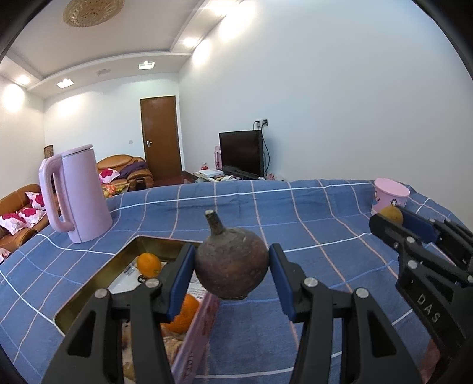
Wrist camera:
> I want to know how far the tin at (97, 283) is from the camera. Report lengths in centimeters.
16.6
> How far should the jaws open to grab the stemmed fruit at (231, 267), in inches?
1.7
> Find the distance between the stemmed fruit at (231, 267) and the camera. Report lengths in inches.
3.7
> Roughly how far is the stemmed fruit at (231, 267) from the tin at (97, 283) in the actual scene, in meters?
0.198
